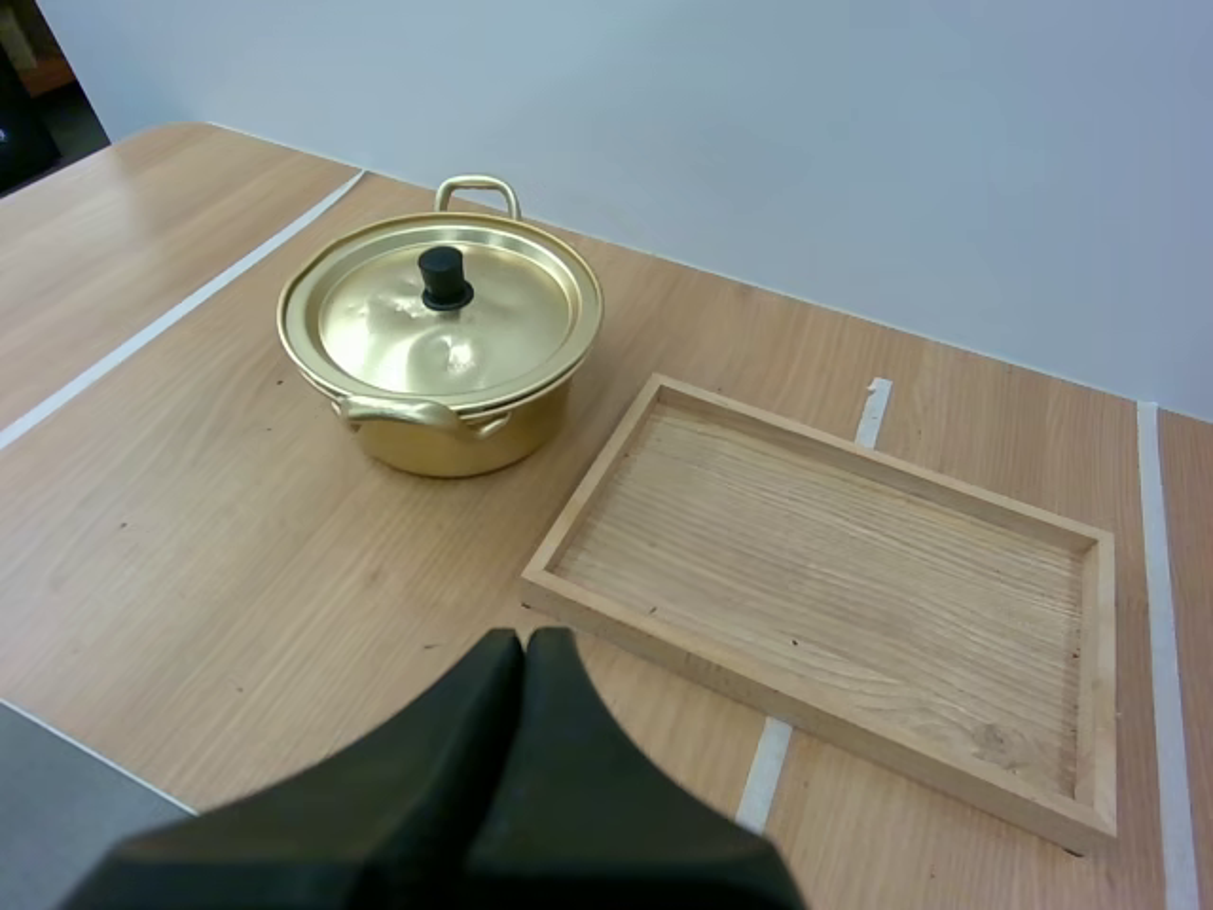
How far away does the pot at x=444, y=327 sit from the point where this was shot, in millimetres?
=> I'd say 377 mm.
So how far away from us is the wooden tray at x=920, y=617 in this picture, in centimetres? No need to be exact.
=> The depth is 36 cm.
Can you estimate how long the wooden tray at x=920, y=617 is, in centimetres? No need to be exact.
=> I'd guess 26 cm.
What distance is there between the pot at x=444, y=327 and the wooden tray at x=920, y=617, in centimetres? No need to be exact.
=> I'd say 28 cm.
